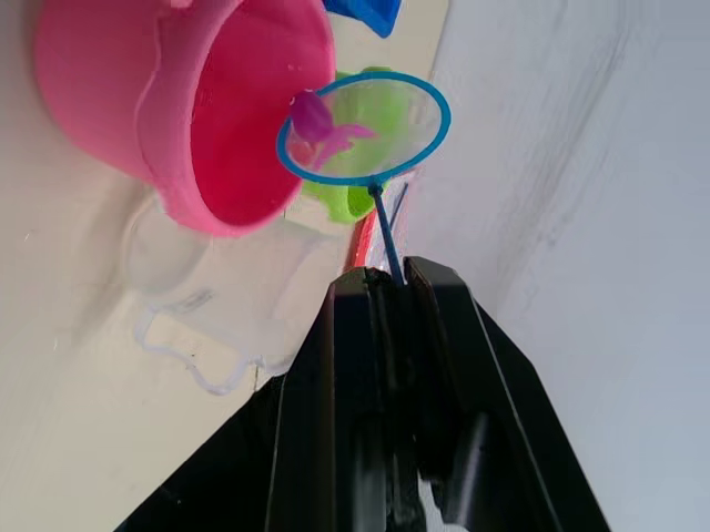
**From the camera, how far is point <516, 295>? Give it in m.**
0.81 metres

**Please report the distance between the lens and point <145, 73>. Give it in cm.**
15 centimetres

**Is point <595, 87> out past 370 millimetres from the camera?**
yes

